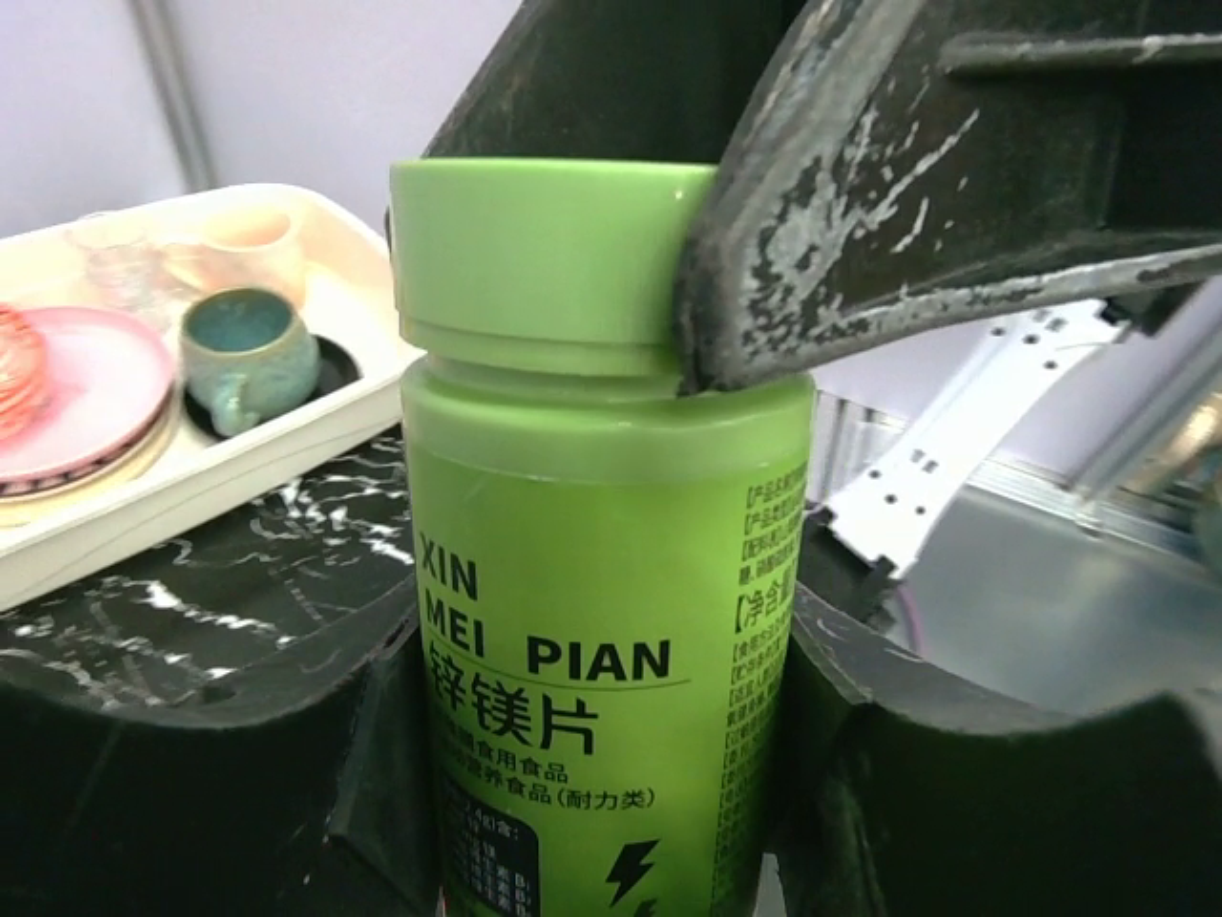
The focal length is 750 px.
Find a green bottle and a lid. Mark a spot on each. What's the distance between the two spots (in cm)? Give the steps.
Green bottle: at (608, 524), depth ≈ 7.3 cm
Lid: at (537, 266), depth ≈ 6.5 cm
Offset in the image plane ≈ 2.4 cm
Depth offset = 7.3 - 6.5 = 0.8 cm
Distance = √(offset in the image plane² + depth offset²) = √(2.4² + 0.8²) = 2.5 cm
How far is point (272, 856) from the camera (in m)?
0.062
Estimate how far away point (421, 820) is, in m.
0.104
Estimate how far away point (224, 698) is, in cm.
7.3
